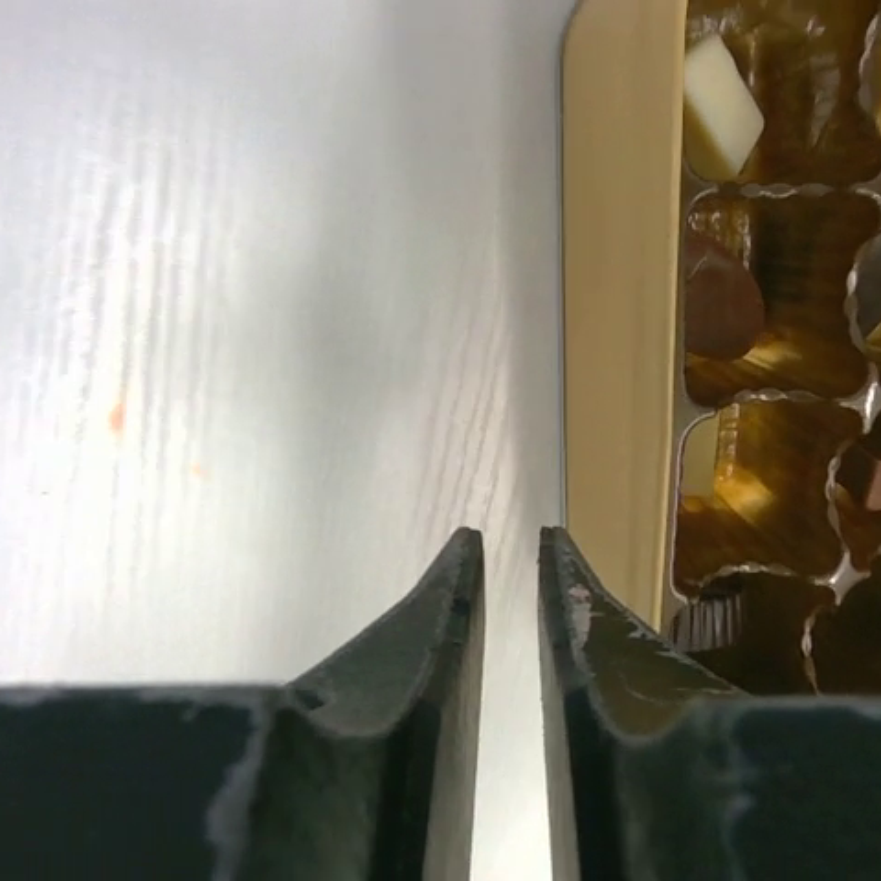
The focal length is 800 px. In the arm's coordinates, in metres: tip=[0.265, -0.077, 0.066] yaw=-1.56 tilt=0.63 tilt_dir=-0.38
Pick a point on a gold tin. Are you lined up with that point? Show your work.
Gold tin: at (814, 579)
Where the gripper would land, going straight down: (450, 449)
Error right in the image ≈ 0.080 m
Error up in the image ≈ -0.027 m
Image right, in the arm's axes = (cos(yaw), sin(yaw)) = (cos(-1.56), sin(-1.56)) = (0.011, -1.000)
Image up, in the arm's axes = (-sin(yaw), cos(yaw)) = (1.000, 0.011)
Move = error right · image right + error up · image up = 0.080 · (0.011, -1.000) + (-0.027) · (1.000, 0.011) = (-0.026, -0.080) m
Goal = tip + move = (0.265, -0.077) + (-0.026, -0.080) = (0.239, -0.157) m
Length of the move = √((-0.026)² + (-0.080)²) = 0.084 m
Lined up (within 0.02 m)? 0.084 ≥ 0.02, so no
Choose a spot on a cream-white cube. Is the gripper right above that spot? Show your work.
Cream-white cube: at (722, 118)
Where the gripper would land, going straight down: (450, 449)
Error right in the image ≈ 0.052 m
Error up in the image ≈ 0.077 m
Image right, in the arm's axes = (cos(yaw), sin(yaw)) = (cos(-1.56), sin(-1.56)) = (0.011, -1.000)
Image up, in the arm's axes = (-sin(yaw), cos(yaw)) = (1.000, 0.011)
Move = error right · image right + error up · image up = 0.052 · (0.011, -1.000) + 0.077 · (1.000, 0.011) = (0.078, -0.051) m
Goal = tip + move = (0.265, -0.077) + (0.078, -0.051) = (0.343, -0.128) m
Length of the move = √(0.078² + (-0.051)²) = 0.093 m
Lined up (within 0.02 m)? 0.093 ≥ 0.02, so no
